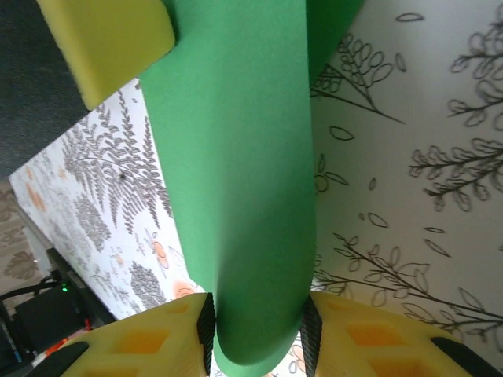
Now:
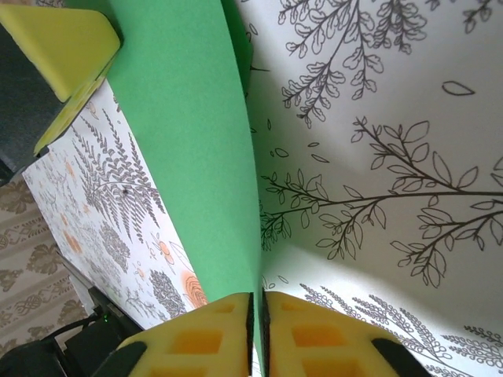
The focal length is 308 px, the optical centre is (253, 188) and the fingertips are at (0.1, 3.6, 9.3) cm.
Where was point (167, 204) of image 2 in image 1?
[177, 210]
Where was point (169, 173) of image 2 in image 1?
[188, 181]
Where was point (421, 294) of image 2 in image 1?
out of view
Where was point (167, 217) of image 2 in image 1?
[173, 222]
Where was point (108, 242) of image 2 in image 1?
[84, 216]
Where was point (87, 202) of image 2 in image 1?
[65, 167]
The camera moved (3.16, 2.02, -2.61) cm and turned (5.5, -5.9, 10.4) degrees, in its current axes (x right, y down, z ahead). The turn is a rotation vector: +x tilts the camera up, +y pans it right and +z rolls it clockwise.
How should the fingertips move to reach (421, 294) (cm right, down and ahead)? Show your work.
Match in image 1: out of view, so can't triangulate
Estimated depth: about 8.4 cm
Right of the camera = (x - centre x) * depth / focal length = (421 - 253) * 8.4 / 308 = 4.6 cm
Down from the camera = (y - centre y) * depth / focal length = (294 - 188) * 8.4 / 308 = 2.9 cm
Offset = (right, down, depth) - fingertips = (4.6, 2.9, 8.4) - (0.1, 3.6, 9.3) = (4.5, -0.7, -0.9) cm
Would closing now pinch that exact spot? maybe
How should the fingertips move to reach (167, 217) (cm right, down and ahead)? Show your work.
Match in image 1: (173, 222)
Lens distortion: small
Without the rotation = (173, 222) rotated by (-5.5, 5.9, -10.4) degrees = (215, 262)
Shift in x = 215 - 167 = 48 px
Pixels from centre = 215 - 253 = -38 px
Depth = (focal length * move right - pixels from centre * move ahead) / shift = (308 * 3.16 - (-38) * (-2.61)) / 48 = (973.28 - 99.18) / 48 = 874.1 / 48 = 18.2 cm
Right of the camera = (x - centre x) * depth / focal length = (167 - 253) * 18.2 / 308 = -5.1 cm
Down from the camera = (y - centre y) * depth / focal length = (217 - 188) * 18.2 / 308 = 1.7 cm
Offset = (right, down, depth) - fingertips = (-5.1, 1.7, 18.2) - (0.1, 3.6, 9.3) = (-5.2, -1.9, 8.9) cm
Would closing now pinch that exact spot? no
